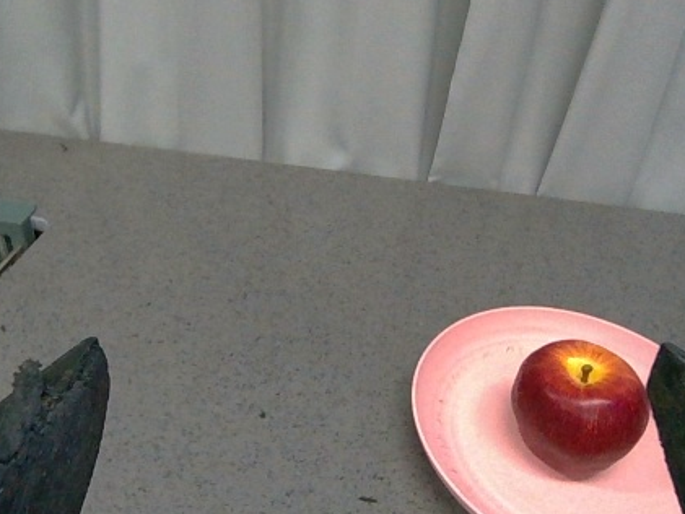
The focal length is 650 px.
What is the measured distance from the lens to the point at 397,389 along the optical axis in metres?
0.487

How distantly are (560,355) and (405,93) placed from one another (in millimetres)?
388

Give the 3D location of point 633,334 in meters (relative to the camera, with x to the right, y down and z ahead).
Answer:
(0.231, 0.061, 0.526)

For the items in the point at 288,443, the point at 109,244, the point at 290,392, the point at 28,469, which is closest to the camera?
the point at 28,469

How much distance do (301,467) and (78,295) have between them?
0.852 ft

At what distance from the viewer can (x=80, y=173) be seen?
0.729 m

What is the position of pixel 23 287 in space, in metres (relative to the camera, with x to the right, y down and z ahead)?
(-0.279, 0.026, 0.555)

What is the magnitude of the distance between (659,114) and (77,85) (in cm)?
67.2

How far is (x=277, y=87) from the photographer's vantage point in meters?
0.737

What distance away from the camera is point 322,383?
0.487 meters

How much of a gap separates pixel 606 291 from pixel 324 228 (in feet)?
0.907

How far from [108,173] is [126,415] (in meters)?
0.375

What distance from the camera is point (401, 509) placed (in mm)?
401

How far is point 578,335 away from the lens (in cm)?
52.7

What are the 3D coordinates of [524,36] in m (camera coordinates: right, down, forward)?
(0.184, -0.223, 0.660)

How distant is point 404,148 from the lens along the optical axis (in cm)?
75.5

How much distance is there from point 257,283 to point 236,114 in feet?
0.869

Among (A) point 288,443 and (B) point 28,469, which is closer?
(B) point 28,469

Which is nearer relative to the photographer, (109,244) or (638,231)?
(109,244)

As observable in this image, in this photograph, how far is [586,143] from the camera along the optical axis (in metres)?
0.712

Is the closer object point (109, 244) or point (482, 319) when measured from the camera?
point (482, 319)

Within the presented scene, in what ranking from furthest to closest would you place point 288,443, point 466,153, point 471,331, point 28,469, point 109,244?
point 466,153 → point 109,244 → point 471,331 → point 288,443 → point 28,469

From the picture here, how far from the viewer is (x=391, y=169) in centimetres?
77.3
